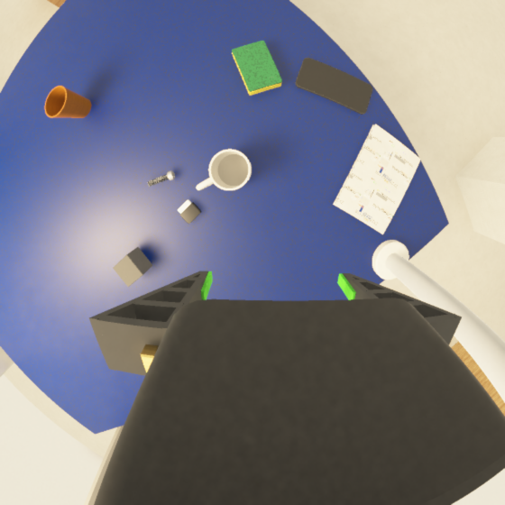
Question: left/right + up/down from the gripper axis to the sponge near (257, 68)
Give it in inches. Digits only. Use signs: + is right and down.
Answer: [-0.2, -9.8]

Question: Side of the plug with respect to the end effector: left or right?
Answer: left

Question: As viewed from the wrist camera, by how much is the bolt above or below the gripper's line, in inches? Digits only. Use signs: + is down.
Answer: -1.6

Question: Quick one: lateral offset from the jaws to the block near (133, 266), in inches? Digits only. Use signs: + is right.
Answer: -10.2

